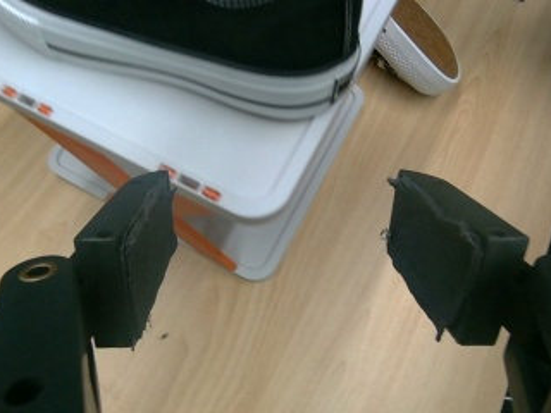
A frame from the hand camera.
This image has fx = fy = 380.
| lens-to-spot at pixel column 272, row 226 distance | 14.0 inches |
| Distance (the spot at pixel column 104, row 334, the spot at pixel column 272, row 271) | 10.3 inches |
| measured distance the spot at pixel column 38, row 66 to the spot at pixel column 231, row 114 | 4.7 inches |
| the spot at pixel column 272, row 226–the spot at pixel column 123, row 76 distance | 7.6 inches |
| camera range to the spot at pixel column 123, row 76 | 8.3 inches |
